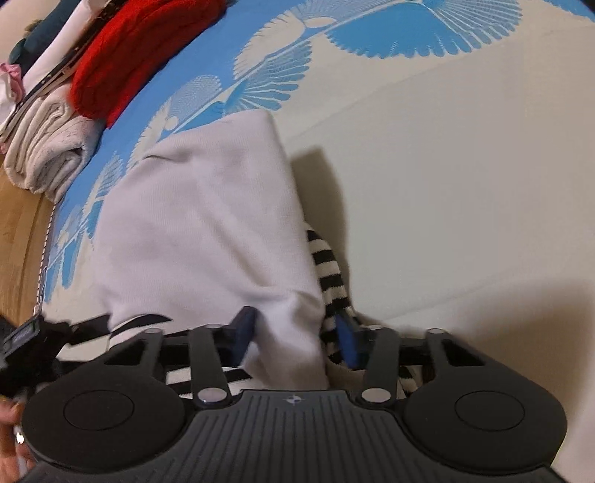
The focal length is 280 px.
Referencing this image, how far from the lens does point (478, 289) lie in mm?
148

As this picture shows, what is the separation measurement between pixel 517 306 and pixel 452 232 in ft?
0.222

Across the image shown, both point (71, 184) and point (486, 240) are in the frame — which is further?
point (71, 184)

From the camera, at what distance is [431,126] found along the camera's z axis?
0.191 meters

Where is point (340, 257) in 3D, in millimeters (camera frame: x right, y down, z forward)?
(32, 5, 202)

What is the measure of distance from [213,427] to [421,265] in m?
0.161

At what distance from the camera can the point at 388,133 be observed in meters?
0.210

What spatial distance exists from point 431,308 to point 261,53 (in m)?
0.429

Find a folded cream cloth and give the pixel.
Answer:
[48,156]

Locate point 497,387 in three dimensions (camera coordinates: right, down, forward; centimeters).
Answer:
(5.4, 3.7, 5.4)

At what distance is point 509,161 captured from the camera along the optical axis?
152 mm

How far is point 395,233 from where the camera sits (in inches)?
7.36

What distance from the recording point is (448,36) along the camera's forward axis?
0.200m

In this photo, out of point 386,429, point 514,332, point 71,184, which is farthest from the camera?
point 71,184

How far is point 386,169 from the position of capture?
0.203m

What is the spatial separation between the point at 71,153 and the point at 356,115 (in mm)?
1043

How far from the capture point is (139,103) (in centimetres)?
62.5
